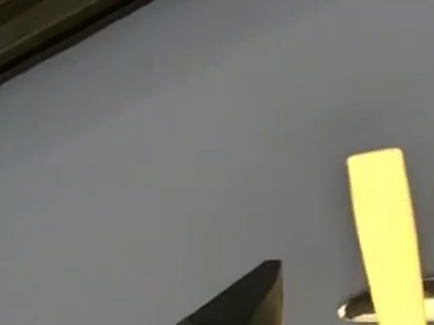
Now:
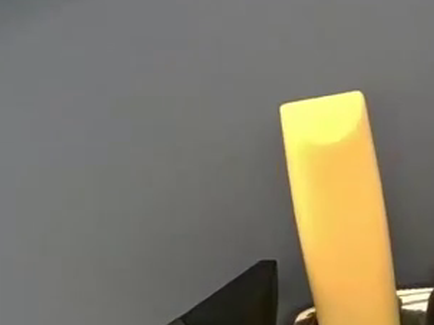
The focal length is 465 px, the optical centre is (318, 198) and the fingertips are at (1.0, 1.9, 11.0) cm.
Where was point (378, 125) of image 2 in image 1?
[410, 168]
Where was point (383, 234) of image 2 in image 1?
[414, 245]
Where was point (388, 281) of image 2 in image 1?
[418, 278]
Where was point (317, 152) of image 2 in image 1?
[372, 193]
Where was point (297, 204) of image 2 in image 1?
[358, 225]
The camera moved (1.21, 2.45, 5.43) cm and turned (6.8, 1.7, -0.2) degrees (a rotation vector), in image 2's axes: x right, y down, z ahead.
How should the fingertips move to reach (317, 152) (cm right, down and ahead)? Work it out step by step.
In image 1: (372, 193)
Lens distortion: small
With the camera's turn undone = (372, 193) rotated by (-6.8, -1.7, 0.2) degrees = (358, 248)
Shift in y = 248 - 152 = 96 px
Pixels from centre = 248 - 198 = 50 px
Depth = (focal length * move down - pixels from centre * move ahead) / shift = (465 * 2.45 - 50 * 5.43) / 96 = (1139.25 - 271.5) / 96 = 867.75 / 96 = 9.0 cm
Right of the camera = (x - centre x) * depth / focal length = (317 - 318) * 9.0 / 465 = 0.0 cm
Down from the camera = (y - centre y) * depth / focal length = (152 - 198) * 9.0 / 465 = -0.9 cm
Offset = (right, down, depth) - fingertips = (0.0, -0.9, 9.0) - (1.0, 1.9, 11.0) = (-1.0, -2.8, -2.0) cm
Between the fingers? no
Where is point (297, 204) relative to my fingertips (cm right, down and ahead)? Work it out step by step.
In image 1: (358, 225)
Lens distortion: small
With the camera's turn undone = (358, 225) rotated by (-6.8, -1.7, 0.2) degrees = (344, 281)
Shift in y = 281 - 204 = 77 px
Pixels from centre = 281 - 198 = 83 px
Depth = (focal length * move down - pixels from centre * move ahead) / shift = (465 * 2.45 - 83 * 5.43) / 77 = (1139.25 - 450.69) / 77 = 688.56 / 77 = 8.9 cm
Right of the camera = (x - centre x) * depth / focal length = (297 - 318) * 8.9 / 465 = -0.4 cm
Down from the camera = (y - centre y) * depth / focal length = (204 - 198) * 8.9 / 465 = 0.1 cm
Offset = (right, down, depth) - fingertips = (-0.4, 0.1, 8.9) - (1.0, 1.9, 11.0) = (-1.4, -1.8, -2.1) cm
Between the fingers? no
